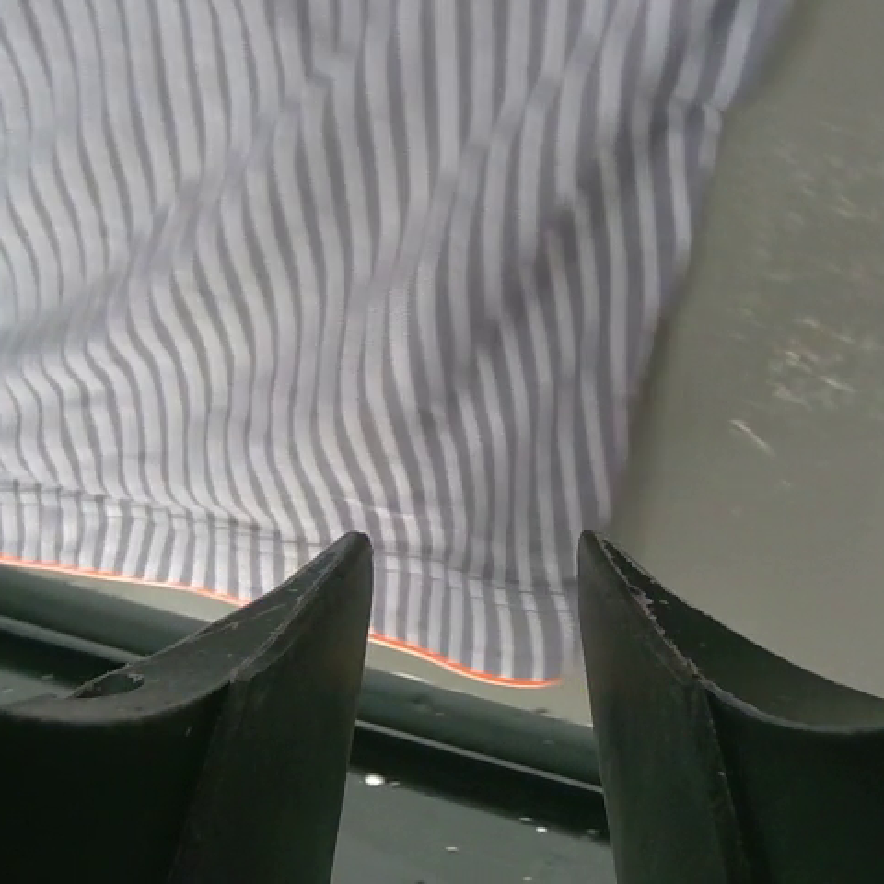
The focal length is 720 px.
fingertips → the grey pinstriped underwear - 3.0 inches
